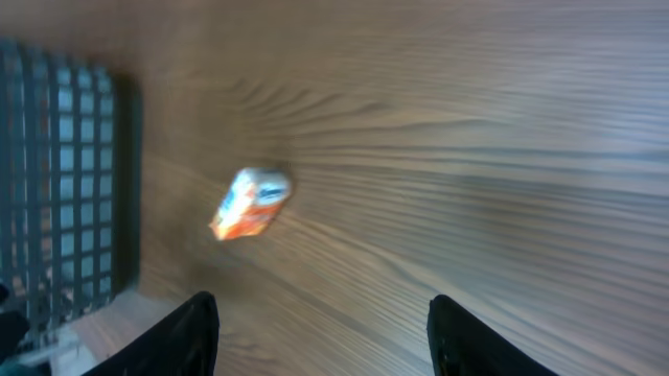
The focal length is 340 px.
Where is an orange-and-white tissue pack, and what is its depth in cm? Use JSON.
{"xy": [258, 192], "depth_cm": 30.6}
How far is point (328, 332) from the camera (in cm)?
32.4
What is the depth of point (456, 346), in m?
0.076
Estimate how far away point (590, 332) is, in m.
0.209
